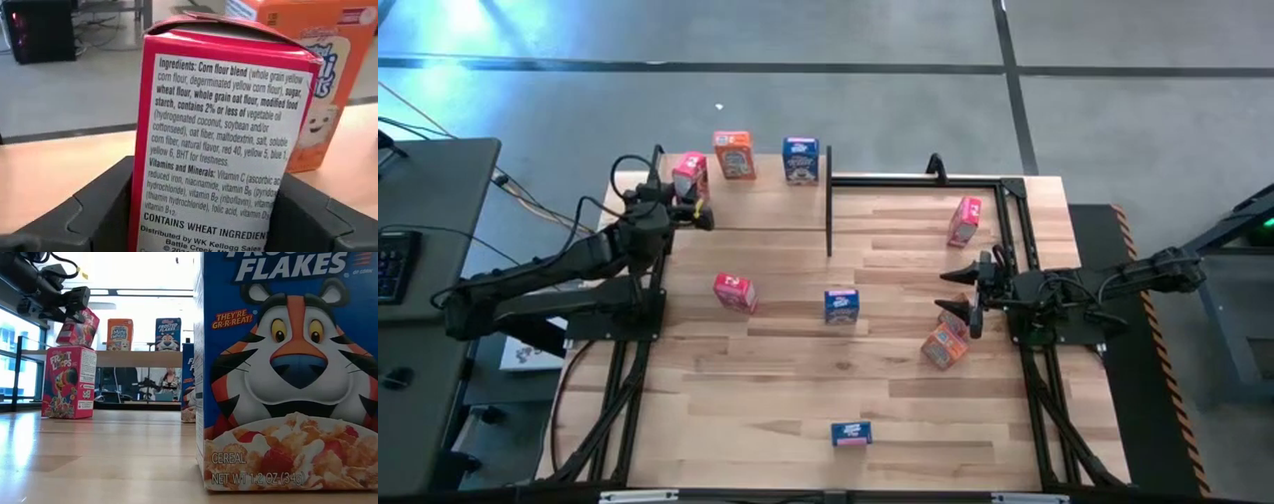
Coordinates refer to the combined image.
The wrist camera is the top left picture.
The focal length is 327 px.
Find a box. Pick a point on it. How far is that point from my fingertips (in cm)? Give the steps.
Where the fingertips would meet: at (195, 171), depth ~ 11.0 cm
Box: at (188, 232), depth ~ 8.4 cm
Ahead = object depth - fingertip depth = 8.4 - 11.0 = -2.6 cm
Right of the fingertips ~ -0.4 cm
Down from the fingertips ~ 1.1 cm
Distance = sqrt(ahead**2 + right**2 + down**2) = sqrt((-2.6)**2 + (-0.4)**2 + 1.1**2) = 2.9 cm
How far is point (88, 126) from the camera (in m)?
1.952
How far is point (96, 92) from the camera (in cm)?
227.4
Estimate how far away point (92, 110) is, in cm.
208.5
